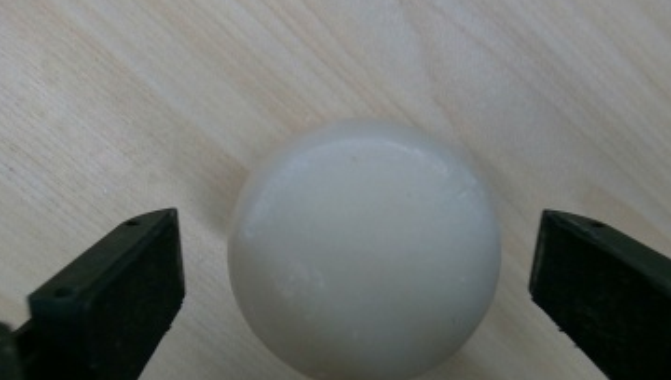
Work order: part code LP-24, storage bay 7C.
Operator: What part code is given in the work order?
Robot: The part code is LP-24.
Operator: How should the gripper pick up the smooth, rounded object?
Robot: Centre the fingers on opposite sides of it and close them gently so that it doesn't slip or roll away.
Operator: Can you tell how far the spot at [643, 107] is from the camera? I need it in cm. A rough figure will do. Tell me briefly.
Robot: Somewhere near 13cm.
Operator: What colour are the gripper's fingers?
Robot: Black
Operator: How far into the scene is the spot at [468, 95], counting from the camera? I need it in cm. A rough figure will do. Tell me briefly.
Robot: Looks like 12cm.
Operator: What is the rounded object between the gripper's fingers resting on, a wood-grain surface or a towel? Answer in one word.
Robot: Surface
